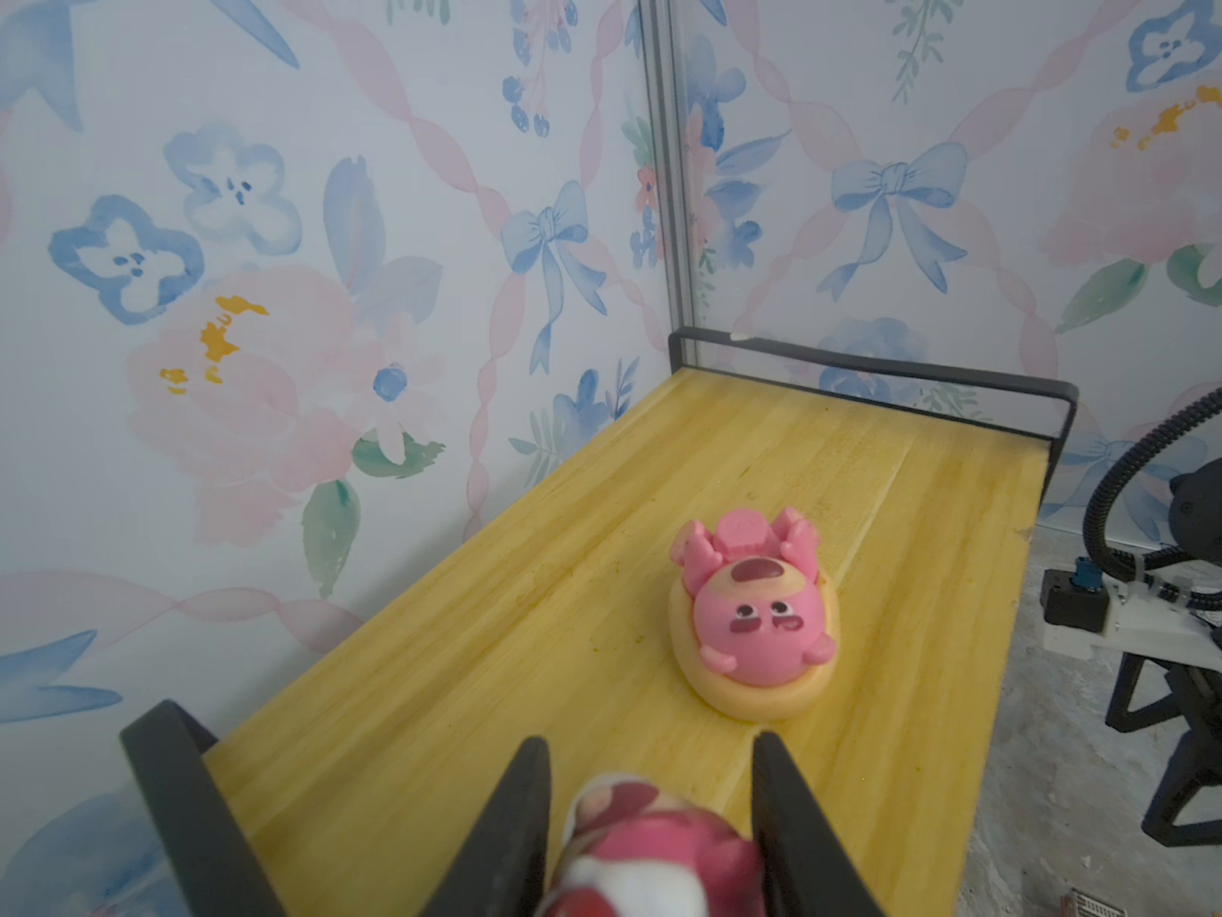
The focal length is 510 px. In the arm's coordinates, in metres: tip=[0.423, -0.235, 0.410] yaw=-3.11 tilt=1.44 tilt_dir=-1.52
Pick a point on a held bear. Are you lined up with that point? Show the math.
Held bear: pixel (650, 853)
Spot straight below the gripper: (676, 886)
Error right in the picture ≈ 0.004 m
Error up in the picture ≈ -0.022 m (measured parallel to the ground, though from here the point appears above the landing spot)
Picture right, in the arm's axes = (cos(yaw), sin(yaw)) = (cos(-3.11), sin(-3.11)) = (-1.000, -0.032)
Picture up, in the arm's axes = (-sin(yaw), cos(yaw)) = (0.032, -1.000)
Move = error right · picture right + error up · picture up = 0.004 · (-1.000, -0.032) + (-0.022) · (0.032, -1.000) = (-0.005, 0.022) m
New position = tip + move = (0.423, -0.235) + (-0.005, 0.022) = (0.418, -0.213) m
Distance to move = √((-0.005)² + 0.022²) = 0.023 m
Lined up (within 0.02 m)? 0.023 ≥ 0.02, so no
